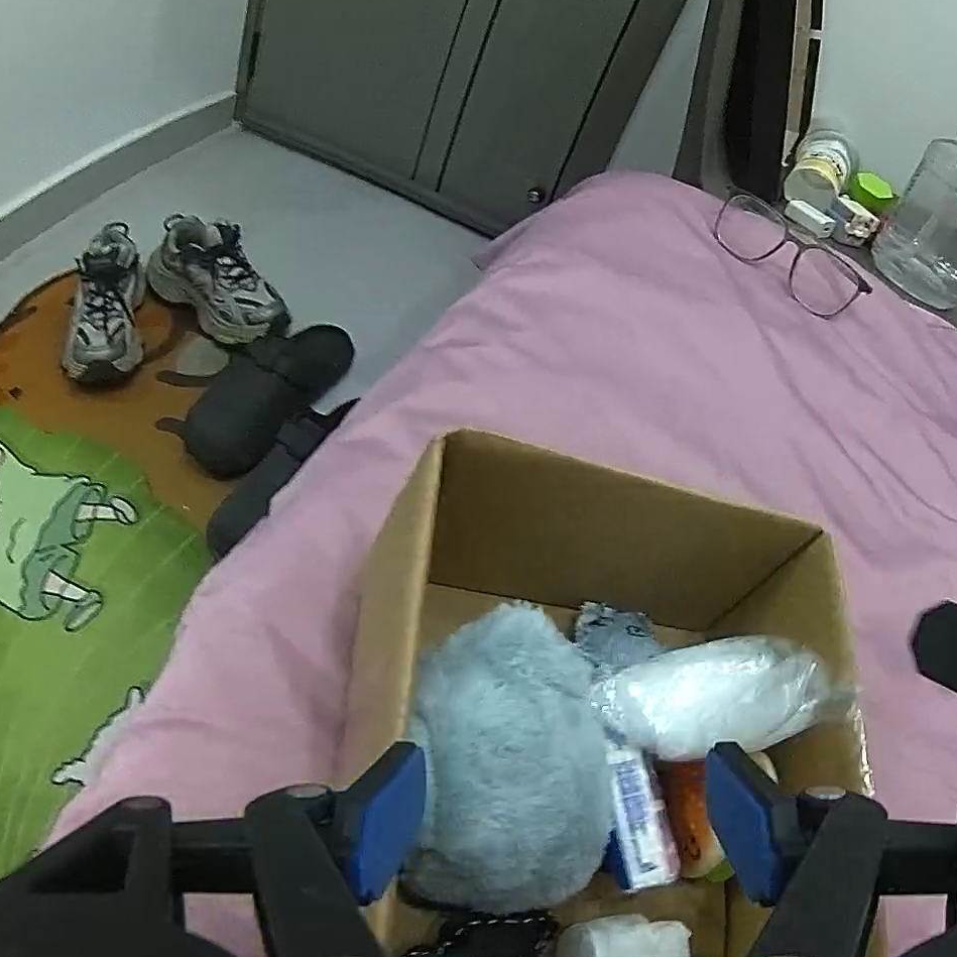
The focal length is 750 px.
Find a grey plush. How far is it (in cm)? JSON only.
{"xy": [505, 727], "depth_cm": 21.3}
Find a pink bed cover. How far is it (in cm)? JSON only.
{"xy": [612, 336], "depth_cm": 45.0}
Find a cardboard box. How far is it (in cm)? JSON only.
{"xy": [494, 518], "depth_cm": 27.9}
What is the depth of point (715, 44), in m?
0.565
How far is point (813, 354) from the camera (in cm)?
50.7
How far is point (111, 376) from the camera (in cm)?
82.4
